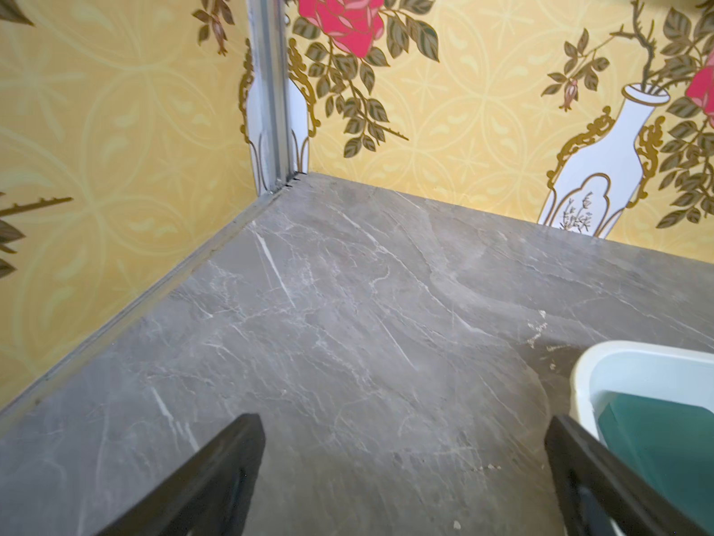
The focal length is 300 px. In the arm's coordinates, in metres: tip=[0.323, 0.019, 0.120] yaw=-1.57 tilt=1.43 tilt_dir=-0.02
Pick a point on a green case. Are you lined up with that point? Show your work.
Green case: at (693, 457)
Where the gripper would land if lowered vertically: below the picture
Gap right in the picture ≈ 0.182 m
Gap up in the picture ≈ 0.032 m
Picture right, in the arm's axes = (cos(yaw), sin(yaw)) = (cos(-1.57), sin(-1.57)) = (0.001, -1.000)
Picture up, in the arm's axes = (-sin(yaw), cos(yaw)) = (1.000, 0.001)
Move = gap right · picture right + gap up · picture up = 0.182 · (0.001, -1.000) + 0.032 · (1.000, 0.001) = (0.032, -0.182) m
Target = tip + move = (0.323, 0.019) + (0.032, -0.182) = (0.355, -0.163) m
Length of the move = √(0.032² + (-0.182)²) = 0.185 m
Lined up (within 0.02 m)? 0.185 ≥ 0.02, so no
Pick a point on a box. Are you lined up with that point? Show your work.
Box: at (665, 359)
Where the gripper would land if lowered vertically: below the picture
Gap right in the picture ≈ 0.182 m
Gap up in the picture ≈ 0.077 m
Picture right, in the arm's axes = (cos(yaw), sin(yaw)) = (cos(-1.57), sin(-1.57)) = (0.001, -1.000)
Picture up, in the arm's axes = (-sin(yaw), cos(yaw)) = (1.000, 0.001)
Move = gap right · picture right + gap up · picture up = 0.182 · (0.001, -1.000) + 0.077 · (1.000, 0.001) = (0.077, -0.182) m
Target = tip + move = (0.323, 0.019) + (0.077, -0.182) = (0.400, -0.163) m
Length of the move = √(0.077² + (-0.182)²) = 0.198 m
Lined up (within 0.02 m)? 0.198 ≥ 0.02, so no
